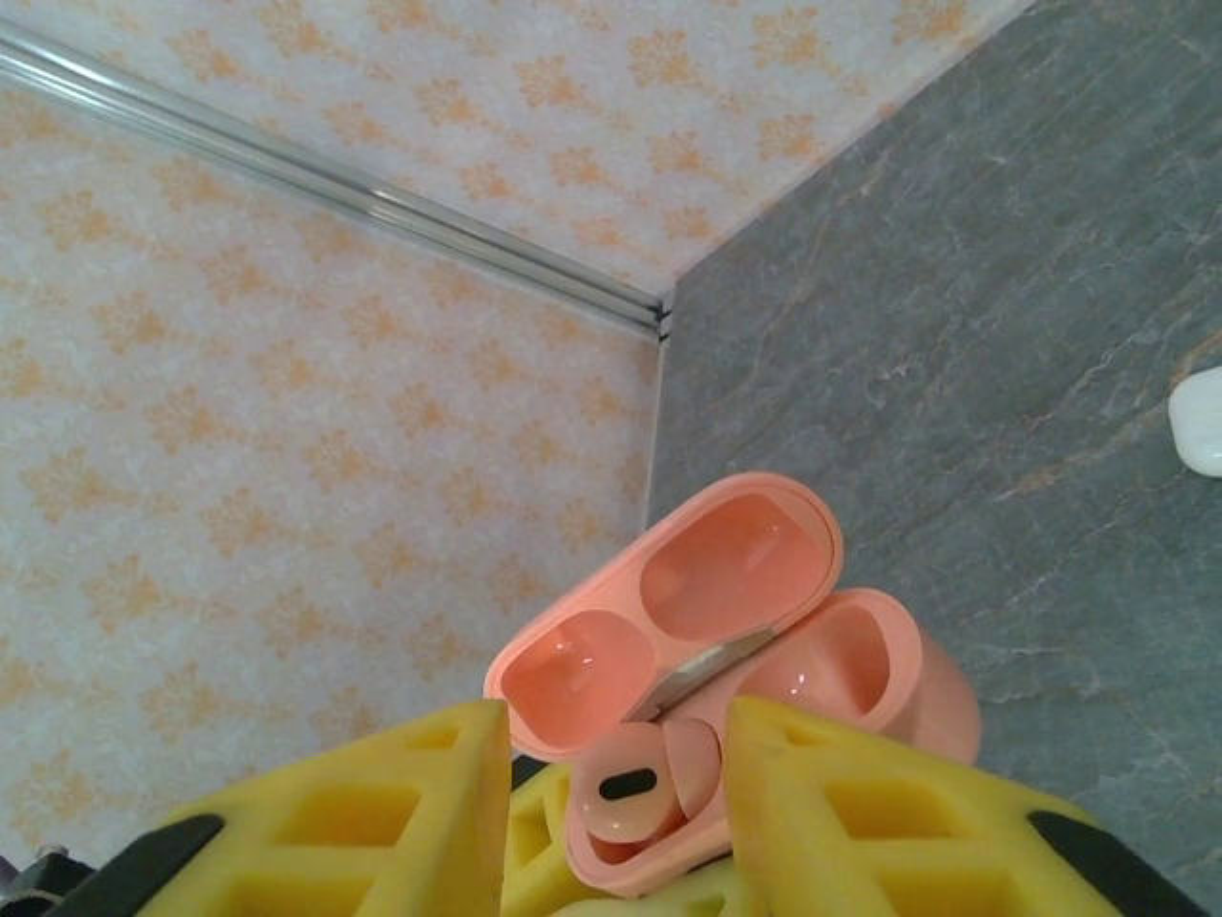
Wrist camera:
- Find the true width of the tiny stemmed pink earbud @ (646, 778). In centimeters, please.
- About 1.6 centimetres, judging by the image.
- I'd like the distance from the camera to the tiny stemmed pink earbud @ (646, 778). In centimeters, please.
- It's about 10.3 centimetres away.
